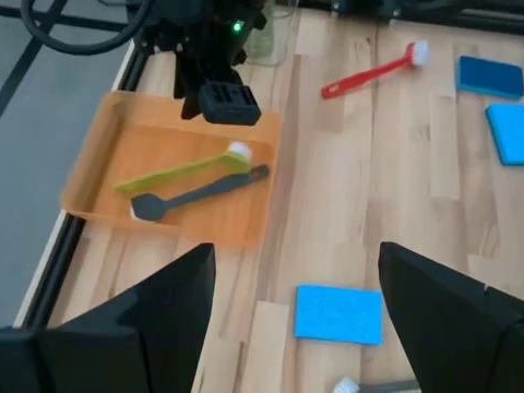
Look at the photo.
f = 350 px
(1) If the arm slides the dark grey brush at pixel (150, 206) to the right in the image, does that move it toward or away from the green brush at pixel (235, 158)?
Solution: Toward.
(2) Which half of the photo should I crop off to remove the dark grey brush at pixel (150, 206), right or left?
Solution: Left.
